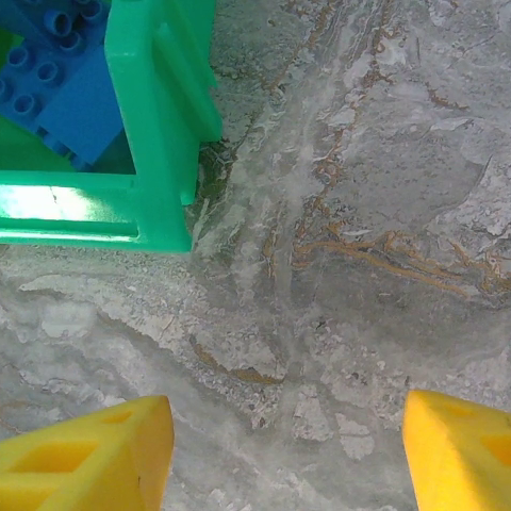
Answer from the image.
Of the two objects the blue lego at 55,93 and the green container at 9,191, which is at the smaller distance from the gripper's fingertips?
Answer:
The green container.
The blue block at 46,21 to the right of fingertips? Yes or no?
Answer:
No.
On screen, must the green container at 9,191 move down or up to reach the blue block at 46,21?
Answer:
Up.
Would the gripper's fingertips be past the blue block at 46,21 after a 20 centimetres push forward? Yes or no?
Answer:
Yes.
